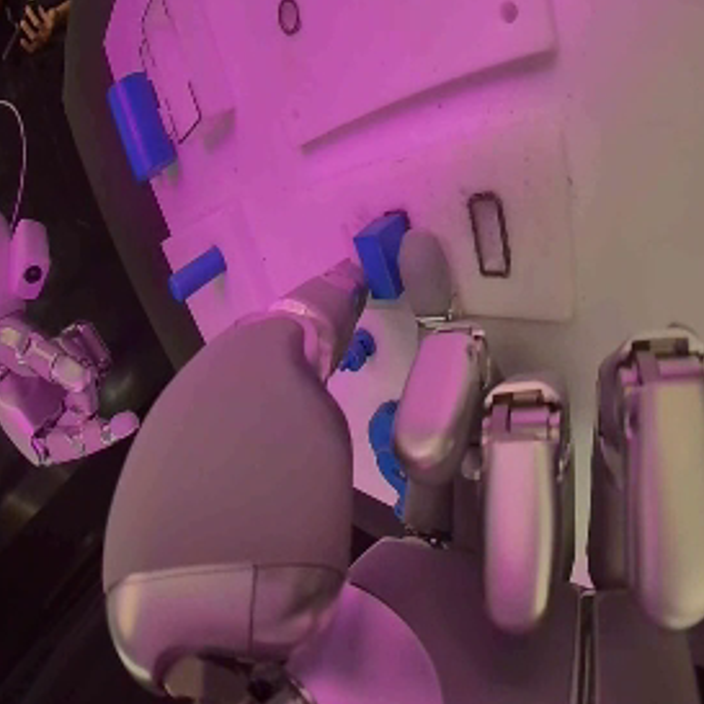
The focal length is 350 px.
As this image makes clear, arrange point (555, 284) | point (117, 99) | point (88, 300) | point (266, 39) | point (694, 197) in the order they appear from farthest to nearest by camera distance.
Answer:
point (88, 300), point (117, 99), point (266, 39), point (555, 284), point (694, 197)

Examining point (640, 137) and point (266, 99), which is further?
point (266, 99)

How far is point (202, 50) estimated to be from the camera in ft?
0.480

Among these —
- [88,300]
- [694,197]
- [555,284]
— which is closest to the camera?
[694,197]

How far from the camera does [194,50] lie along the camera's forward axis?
0.473ft

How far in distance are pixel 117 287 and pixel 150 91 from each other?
890 millimetres

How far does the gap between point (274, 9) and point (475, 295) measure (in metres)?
0.121

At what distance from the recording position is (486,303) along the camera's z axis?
4.67 inches

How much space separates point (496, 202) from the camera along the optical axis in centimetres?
9.8

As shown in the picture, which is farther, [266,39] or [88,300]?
[88,300]

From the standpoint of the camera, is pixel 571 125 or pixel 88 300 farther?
pixel 88 300

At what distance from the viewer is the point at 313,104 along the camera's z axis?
12.4 centimetres

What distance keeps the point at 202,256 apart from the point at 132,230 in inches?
10.83

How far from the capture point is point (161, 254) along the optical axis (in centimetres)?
36.1

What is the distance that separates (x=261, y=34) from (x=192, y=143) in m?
0.108

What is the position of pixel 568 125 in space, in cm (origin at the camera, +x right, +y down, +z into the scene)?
(6.0, -5.2, 7.8)

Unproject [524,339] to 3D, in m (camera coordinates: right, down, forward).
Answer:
(0.065, -0.004, 0.122)

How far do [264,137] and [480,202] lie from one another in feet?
0.375

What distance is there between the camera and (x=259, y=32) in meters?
0.123

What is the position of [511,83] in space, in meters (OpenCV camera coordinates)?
(0.045, -0.063, 0.083)

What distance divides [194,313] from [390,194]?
0.822ft

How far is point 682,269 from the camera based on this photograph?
0.072m

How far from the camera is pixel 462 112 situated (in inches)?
3.83
